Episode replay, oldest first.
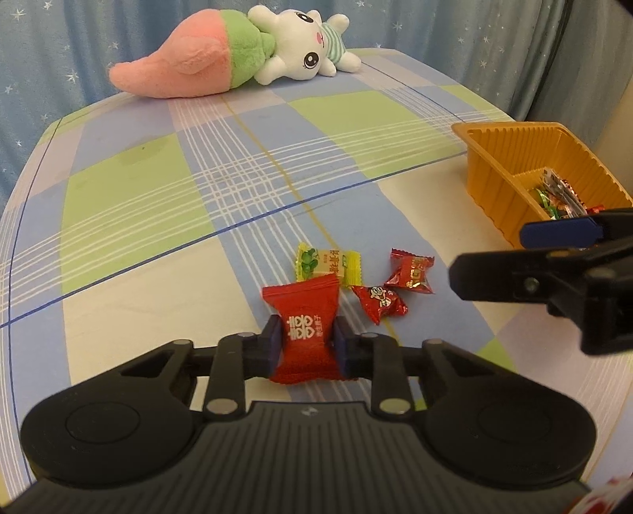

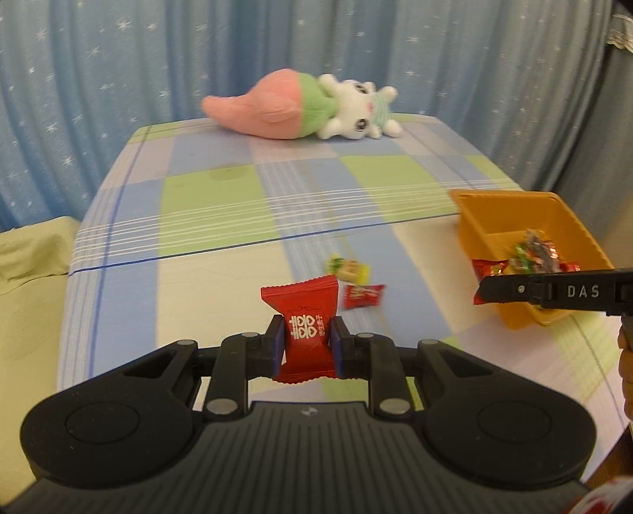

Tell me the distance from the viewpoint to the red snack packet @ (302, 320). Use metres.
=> 0.147 m
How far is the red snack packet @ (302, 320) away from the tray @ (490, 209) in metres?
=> 0.359 m
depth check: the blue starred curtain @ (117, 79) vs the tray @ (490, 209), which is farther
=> the blue starred curtain
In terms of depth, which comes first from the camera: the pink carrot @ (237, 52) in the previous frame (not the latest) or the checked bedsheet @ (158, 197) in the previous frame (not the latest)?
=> the checked bedsheet
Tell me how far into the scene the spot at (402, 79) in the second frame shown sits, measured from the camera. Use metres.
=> 0.699 m
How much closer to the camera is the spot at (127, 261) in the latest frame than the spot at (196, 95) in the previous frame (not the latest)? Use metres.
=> 0.047 m
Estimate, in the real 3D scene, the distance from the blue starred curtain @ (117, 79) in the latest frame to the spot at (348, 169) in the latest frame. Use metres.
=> 0.594 m
